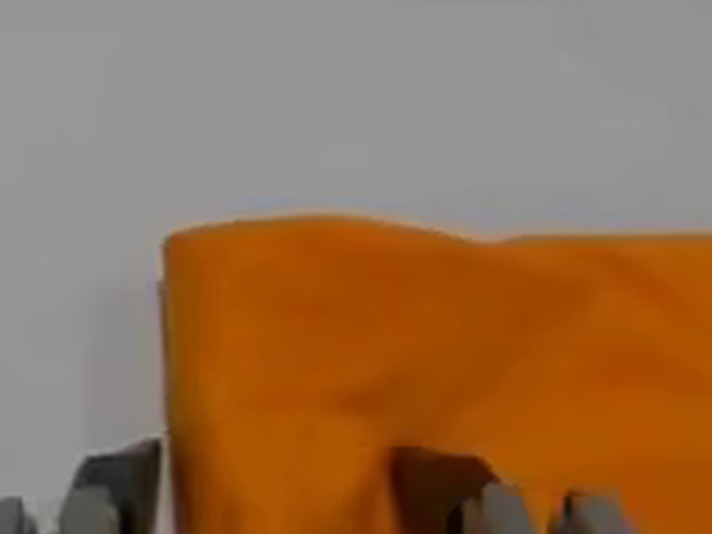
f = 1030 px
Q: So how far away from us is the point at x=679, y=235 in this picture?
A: approximately 33.8 cm
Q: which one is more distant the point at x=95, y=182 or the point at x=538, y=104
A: the point at x=538, y=104
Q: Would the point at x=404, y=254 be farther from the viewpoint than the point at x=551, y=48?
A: nope
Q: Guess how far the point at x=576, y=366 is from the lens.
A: approximately 29.2 cm
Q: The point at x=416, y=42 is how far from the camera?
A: approximately 39.9 cm
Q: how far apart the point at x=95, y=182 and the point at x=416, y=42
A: approximately 16.0 cm
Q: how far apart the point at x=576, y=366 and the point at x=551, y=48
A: approximately 17.9 cm
